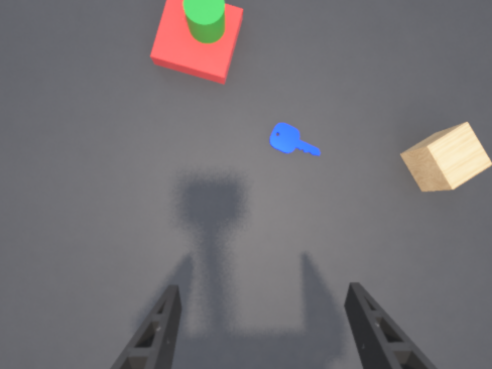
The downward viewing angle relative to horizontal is 85 deg.
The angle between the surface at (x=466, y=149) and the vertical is 90 deg.
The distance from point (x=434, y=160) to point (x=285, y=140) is 5 inches.
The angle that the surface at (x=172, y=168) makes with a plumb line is 90 deg.
